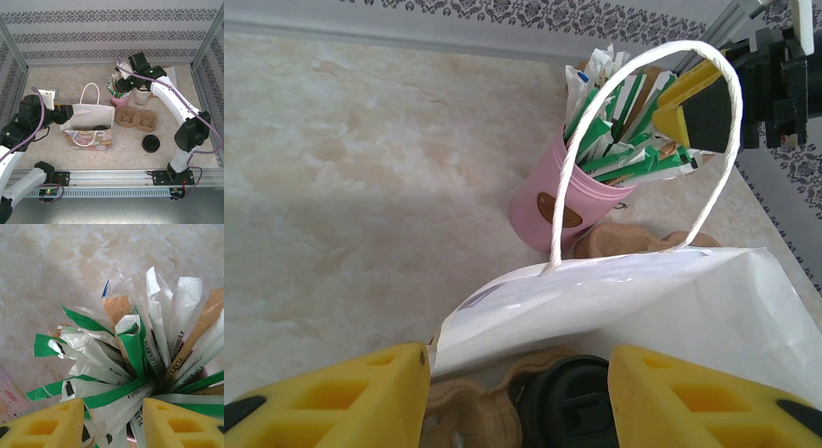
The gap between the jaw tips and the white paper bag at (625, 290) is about 17.1 cm.
